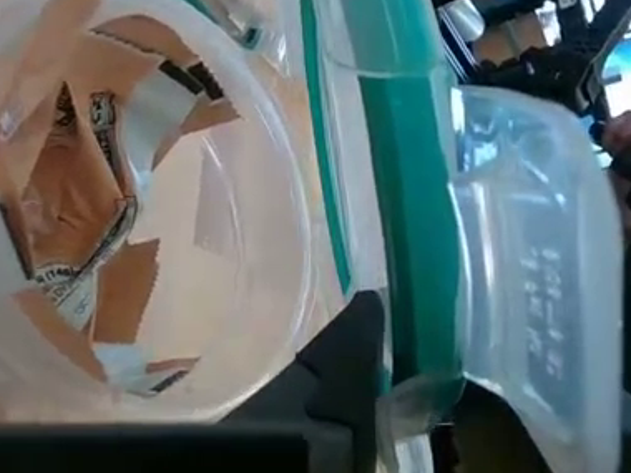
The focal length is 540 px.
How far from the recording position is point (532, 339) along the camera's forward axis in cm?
6.6

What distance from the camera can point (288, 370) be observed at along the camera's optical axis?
0.233 feet

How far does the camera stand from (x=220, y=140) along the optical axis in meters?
0.280

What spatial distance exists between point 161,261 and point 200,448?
0.208 meters

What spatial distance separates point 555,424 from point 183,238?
0.212 metres

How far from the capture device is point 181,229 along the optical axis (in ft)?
0.818

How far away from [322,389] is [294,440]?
0.104 feet

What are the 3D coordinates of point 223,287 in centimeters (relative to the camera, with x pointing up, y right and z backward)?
(-2.5, -4.4, -26.7)

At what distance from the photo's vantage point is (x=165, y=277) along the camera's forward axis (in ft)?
0.773

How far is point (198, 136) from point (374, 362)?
0.707 ft

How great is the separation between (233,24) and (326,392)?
0.869 feet

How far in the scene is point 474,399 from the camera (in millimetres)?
79

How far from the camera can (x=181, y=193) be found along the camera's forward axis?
25.3 cm

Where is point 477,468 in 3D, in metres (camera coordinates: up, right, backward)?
(-0.035, 0.024, -0.080)

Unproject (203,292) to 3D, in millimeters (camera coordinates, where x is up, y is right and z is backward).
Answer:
(-26, -51, -255)

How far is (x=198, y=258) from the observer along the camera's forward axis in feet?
0.841

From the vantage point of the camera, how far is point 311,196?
343 millimetres
